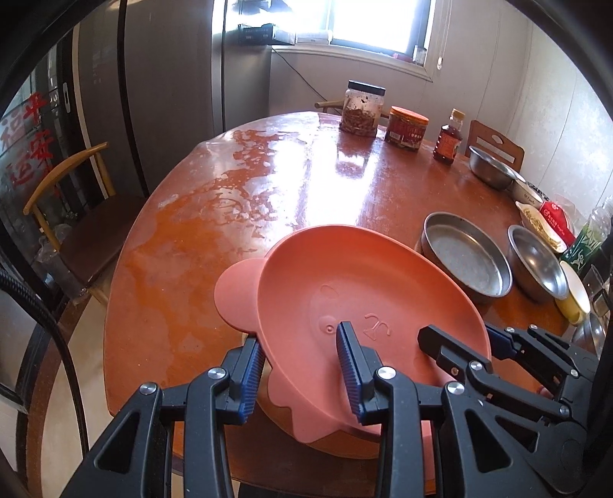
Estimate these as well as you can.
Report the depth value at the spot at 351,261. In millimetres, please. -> Estimated at 165mm.
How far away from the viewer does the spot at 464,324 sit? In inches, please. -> Close to 5.2in.
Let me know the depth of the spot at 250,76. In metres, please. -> Depth: 0.795m.
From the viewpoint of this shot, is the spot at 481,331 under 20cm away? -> Yes.
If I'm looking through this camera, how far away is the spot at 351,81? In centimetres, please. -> Maybe 41.8cm.
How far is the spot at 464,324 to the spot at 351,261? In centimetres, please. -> About 9.4cm apart.
